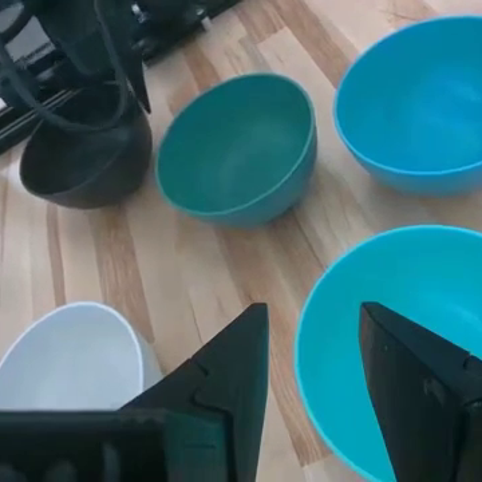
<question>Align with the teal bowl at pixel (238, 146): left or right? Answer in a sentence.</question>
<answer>From the hand's current position, the teal bowl at pixel (238, 146) is to the left.</answer>
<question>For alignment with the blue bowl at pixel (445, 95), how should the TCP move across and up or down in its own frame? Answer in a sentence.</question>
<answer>Relative to where the gripper currently aims, the blue bowl at pixel (445, 95) lies 13.8 cm to the right and 4.3 cm up.</answer>
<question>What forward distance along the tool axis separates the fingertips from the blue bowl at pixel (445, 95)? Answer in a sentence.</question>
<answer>In the gripper's forward direction, the gap from the tips to the blue bowl at pixel (445, 95) measures 29.8 cm.</answer>
